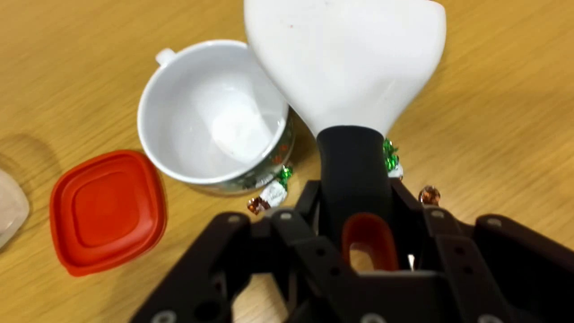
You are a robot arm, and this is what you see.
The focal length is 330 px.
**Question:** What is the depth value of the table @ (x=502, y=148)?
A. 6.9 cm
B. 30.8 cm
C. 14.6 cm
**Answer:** B

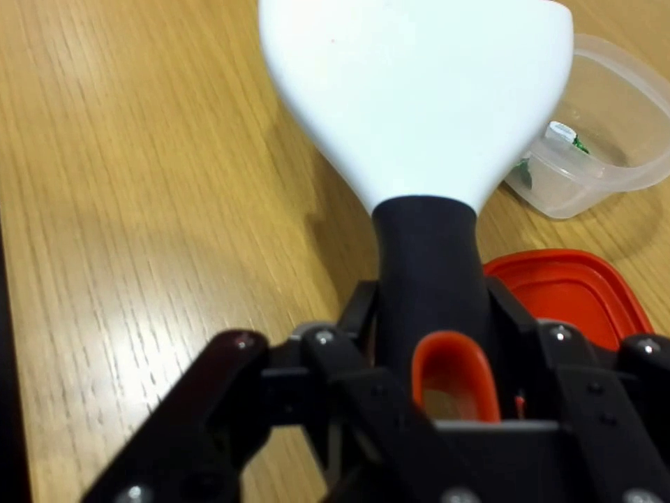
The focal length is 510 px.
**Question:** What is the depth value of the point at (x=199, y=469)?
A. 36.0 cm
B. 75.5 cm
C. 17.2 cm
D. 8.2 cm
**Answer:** D

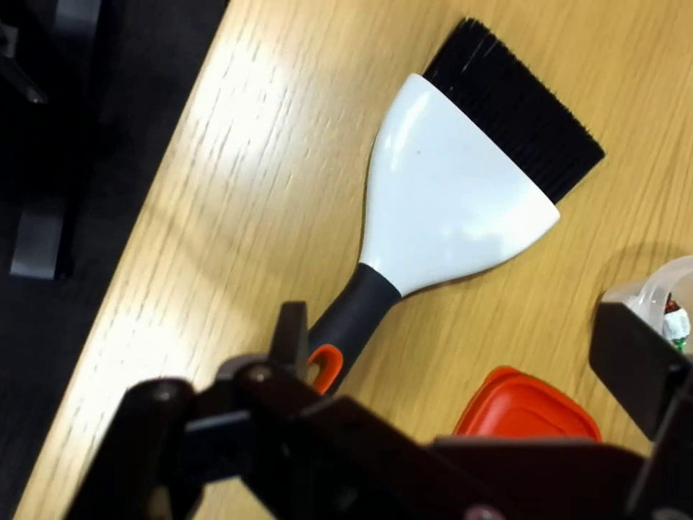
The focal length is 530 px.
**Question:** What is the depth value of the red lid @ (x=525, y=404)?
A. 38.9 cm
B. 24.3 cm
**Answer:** A

